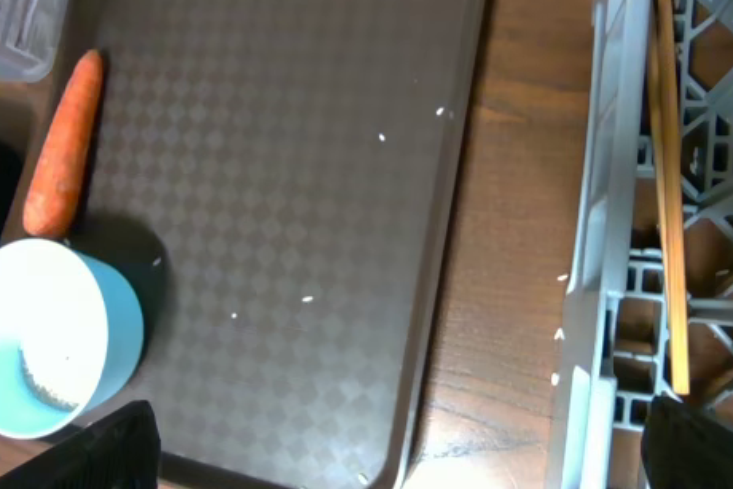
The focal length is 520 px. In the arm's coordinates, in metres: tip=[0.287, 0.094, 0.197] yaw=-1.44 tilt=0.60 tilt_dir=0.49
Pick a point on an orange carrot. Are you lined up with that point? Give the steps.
Orange carrot: pixel (56, 183)
Spot straight below the gripper: (491, 359)
Offset right in the picture ≈ -0.287 m
Offset up in the picture ≈ 0.112 m
Picture right, in the arm's axes = (cos(yaw), sin(yaw)) = (cos(-1.44), sin(-1.44)) = (0.130, -0.991)
Picture up, in the arm's axes = (-sin(yaw), cos(yaw)) = (0.991, 0.130)
Move = offset right · picture right + offset up · picture up = -0.287 · (0.130, -0.991) + 0.112 · (0.991, 0.130) = (0.074, 0.299) m
New position = tip + move = (0.287, 0.094) + (0.074, 0.299) = (0.361, 0.393) m
Length of the move = √(0.074² + 0.299²) = 0.308 m
Lined up (within 0.02 m)? 0.308 ≥ 0.02, so no
